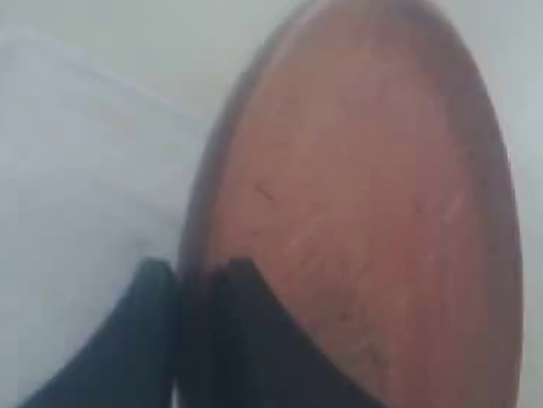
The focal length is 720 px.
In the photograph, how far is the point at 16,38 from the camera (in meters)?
0.376

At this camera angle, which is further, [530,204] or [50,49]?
[530,204]

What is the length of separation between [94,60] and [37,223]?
9.8 centimetres

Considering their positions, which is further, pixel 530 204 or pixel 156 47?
pixel 530 204

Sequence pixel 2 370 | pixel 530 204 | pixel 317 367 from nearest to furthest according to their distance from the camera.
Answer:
pixel 317 367
pixel 2 370
pixel 530 204

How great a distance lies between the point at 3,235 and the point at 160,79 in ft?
0.403

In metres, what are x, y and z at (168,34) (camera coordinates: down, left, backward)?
(-0.099, 0.060, -0.413)

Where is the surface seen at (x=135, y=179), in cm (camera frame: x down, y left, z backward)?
(-1.3, 7.2, -38.0)

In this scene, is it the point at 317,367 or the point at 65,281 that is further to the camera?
the point at 65,281

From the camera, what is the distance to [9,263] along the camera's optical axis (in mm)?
345

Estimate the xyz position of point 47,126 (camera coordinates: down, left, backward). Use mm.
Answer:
(-40, 118, -370)

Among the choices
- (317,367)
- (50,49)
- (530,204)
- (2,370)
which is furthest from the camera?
(530,204)

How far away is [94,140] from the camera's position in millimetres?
378

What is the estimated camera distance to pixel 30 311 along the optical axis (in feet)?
1.123

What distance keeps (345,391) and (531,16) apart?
0.518m

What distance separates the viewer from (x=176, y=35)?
415 millimetres

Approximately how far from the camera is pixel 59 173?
1.202 feet

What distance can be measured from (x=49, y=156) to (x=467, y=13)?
313mm

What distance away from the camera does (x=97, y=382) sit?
3.09 inches

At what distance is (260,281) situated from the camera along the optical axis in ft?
0.358

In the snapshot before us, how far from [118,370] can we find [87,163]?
1.001ft

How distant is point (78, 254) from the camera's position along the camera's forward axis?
35.9cm
